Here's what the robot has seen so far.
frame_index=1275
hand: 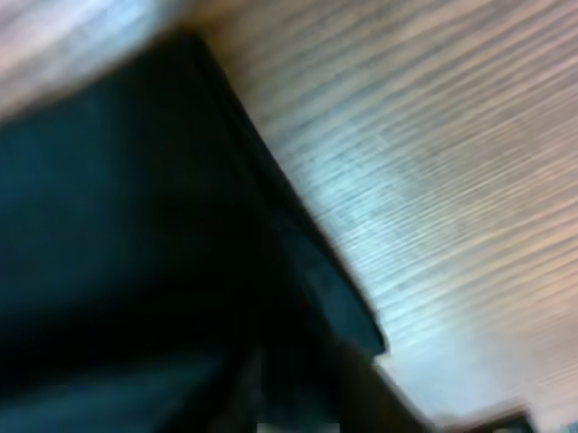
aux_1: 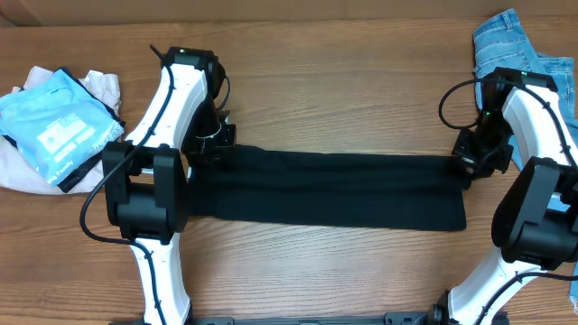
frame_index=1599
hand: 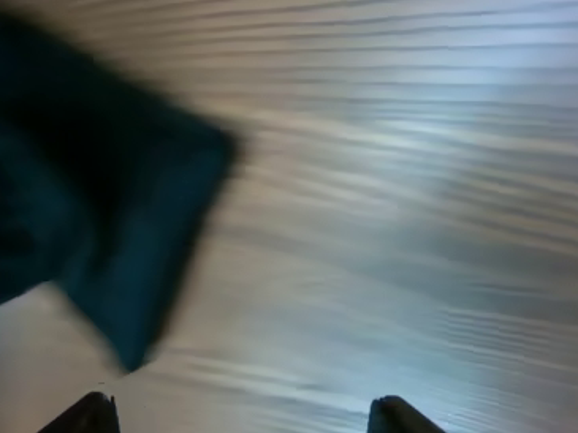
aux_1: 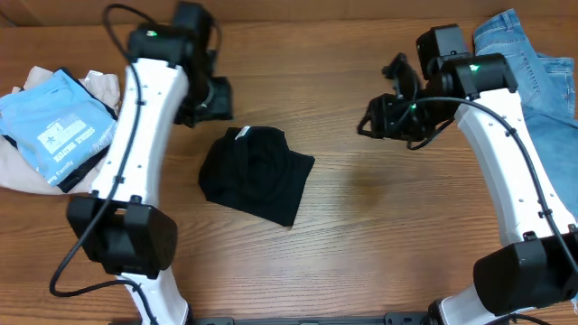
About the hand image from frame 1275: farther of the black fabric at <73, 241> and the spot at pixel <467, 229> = the spot at pixel <467, 229>
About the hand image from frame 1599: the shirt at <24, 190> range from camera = 14.3 inches
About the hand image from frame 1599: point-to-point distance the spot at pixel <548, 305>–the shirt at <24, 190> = 13.6 inches
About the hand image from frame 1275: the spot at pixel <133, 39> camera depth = 4.4 inches
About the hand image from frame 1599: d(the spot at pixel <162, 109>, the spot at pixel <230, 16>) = 2.9 inches
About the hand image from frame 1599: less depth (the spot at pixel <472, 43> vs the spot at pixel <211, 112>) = the spot at pixel <472, 43>
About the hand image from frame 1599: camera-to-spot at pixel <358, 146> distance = 11.2 inches
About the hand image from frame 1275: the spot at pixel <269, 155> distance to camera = 5.4 inches
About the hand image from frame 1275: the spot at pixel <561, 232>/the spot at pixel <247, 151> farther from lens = the spot at pixel <561, 232>
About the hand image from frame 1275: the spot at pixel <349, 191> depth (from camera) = 6.0 inches
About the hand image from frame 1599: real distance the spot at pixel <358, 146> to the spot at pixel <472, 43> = 2.9 inches
